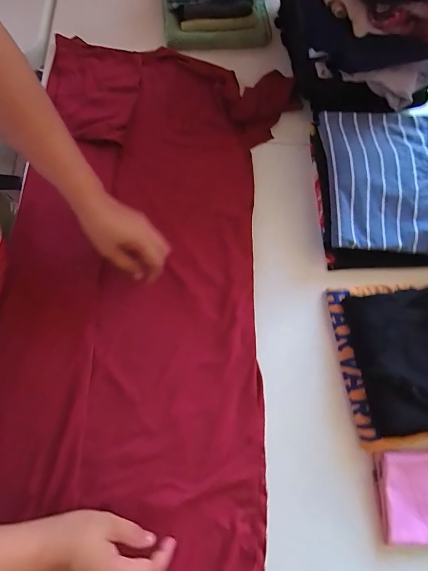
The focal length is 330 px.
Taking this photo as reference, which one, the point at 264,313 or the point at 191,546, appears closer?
the point at 191,546

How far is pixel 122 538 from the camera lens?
0.385m

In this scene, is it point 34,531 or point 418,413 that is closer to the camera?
point 34,531

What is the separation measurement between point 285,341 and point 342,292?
0.390 feet

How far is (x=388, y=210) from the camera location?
0.493m

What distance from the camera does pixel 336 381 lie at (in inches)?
19.67

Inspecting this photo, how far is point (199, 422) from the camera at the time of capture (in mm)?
461

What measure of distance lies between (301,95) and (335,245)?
29.2cm

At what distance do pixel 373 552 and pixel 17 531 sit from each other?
42.2cm

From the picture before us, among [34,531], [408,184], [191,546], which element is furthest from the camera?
[408,184]

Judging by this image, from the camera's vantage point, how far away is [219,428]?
0.461 m

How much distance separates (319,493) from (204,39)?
2.552 ft

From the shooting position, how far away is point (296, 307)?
54.5cm

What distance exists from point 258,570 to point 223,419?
0.164 m

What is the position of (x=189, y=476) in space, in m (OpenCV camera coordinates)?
(-0.034, 0.238, 0.453)

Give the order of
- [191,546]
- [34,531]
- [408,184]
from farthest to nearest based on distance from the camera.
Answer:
[408,184], [191,546], [34,531]

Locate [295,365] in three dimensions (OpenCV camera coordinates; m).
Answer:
(0.123, 0.117, 0.531)

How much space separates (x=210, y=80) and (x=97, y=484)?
654 millimetres

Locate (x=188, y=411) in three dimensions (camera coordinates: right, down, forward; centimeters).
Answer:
(-3.6, 16.3, 46.3)

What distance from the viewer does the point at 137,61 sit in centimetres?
56.1

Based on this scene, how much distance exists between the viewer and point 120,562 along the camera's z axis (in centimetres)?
36.8

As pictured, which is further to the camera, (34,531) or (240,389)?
(240,389)

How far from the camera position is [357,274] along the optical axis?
1.740 feet
